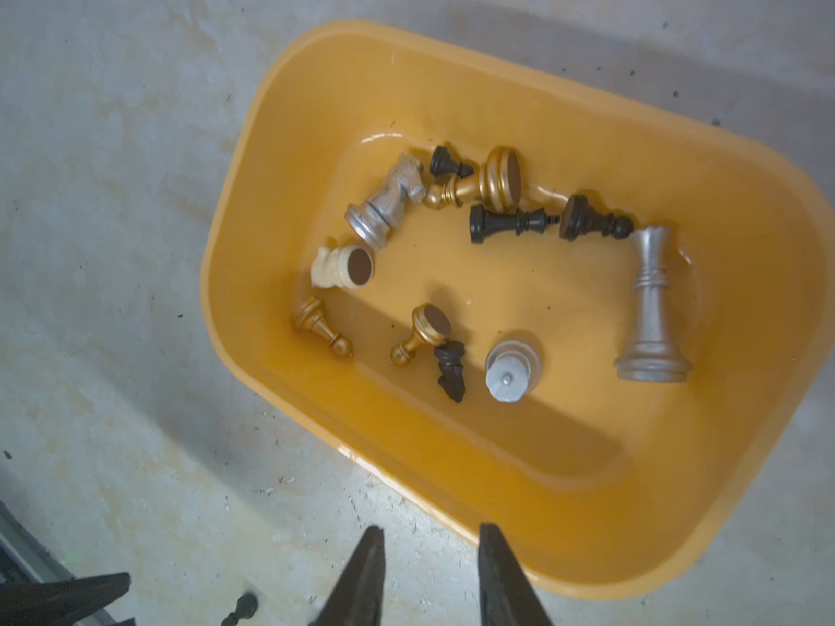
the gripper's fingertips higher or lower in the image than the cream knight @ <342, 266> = lower
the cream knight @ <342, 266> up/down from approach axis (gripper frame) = up: 3 cm
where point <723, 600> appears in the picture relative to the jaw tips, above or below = below
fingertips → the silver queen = 13 cm
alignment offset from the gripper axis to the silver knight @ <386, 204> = left: 3 cm, then up: 6 cm
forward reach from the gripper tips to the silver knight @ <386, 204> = 14 cm
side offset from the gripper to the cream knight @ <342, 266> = left: 5 cm
